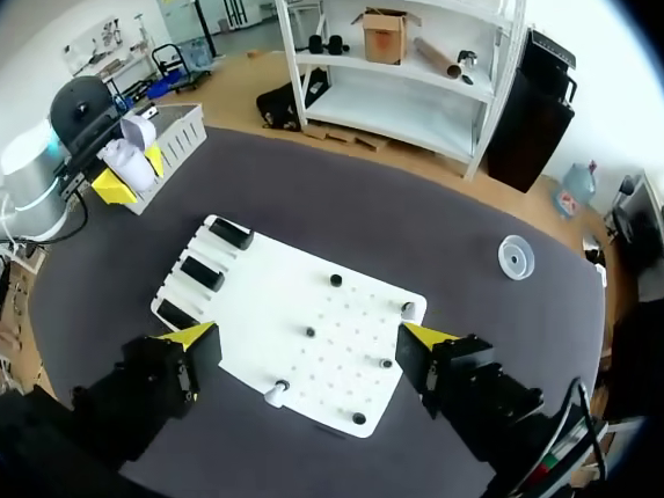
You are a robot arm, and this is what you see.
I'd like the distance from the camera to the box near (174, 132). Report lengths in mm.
Estimated at 330 mm.

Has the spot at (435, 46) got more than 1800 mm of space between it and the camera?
no

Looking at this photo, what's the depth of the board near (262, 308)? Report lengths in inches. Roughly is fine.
10 in from the camera.

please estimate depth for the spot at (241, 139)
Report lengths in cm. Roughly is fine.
That's 40 cm.

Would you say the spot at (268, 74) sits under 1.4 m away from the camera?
no

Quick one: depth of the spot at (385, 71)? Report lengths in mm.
That's 940 mm.

